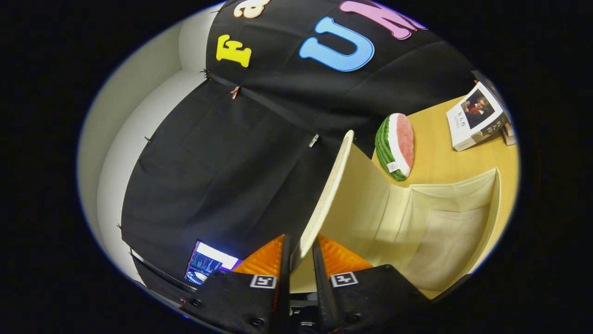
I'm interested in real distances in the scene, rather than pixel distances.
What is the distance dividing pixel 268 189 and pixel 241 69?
3.182 ft

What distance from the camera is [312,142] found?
101.3 centimetres

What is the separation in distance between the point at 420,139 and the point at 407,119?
0.108 metres

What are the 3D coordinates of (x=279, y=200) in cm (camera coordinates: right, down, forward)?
(-13.0, 19.6, 93.2)

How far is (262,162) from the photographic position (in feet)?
3.104

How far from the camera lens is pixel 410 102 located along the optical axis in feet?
1.605

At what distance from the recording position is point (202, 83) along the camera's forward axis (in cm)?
92.2

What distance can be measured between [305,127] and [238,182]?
0.612 metres

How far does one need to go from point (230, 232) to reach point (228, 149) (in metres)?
0.629

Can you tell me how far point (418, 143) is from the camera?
44.8cm

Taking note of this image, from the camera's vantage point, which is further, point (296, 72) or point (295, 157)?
point (295, 157)

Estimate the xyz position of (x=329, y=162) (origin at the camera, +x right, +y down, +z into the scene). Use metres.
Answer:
(0.194, -0.080, 1.010)

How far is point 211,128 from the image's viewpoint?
908 millimetres

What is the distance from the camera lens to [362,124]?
2.561ft

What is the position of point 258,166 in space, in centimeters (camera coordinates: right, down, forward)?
(-26.4, -4.4, 93.8)

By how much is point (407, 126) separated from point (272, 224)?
92.3 centimetres

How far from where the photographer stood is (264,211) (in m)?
0.905

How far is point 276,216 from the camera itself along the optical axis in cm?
91.2

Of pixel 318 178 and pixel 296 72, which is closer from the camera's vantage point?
pixel 296 72

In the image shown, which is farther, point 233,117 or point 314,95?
point 233,117

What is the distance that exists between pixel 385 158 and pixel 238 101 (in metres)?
1.060
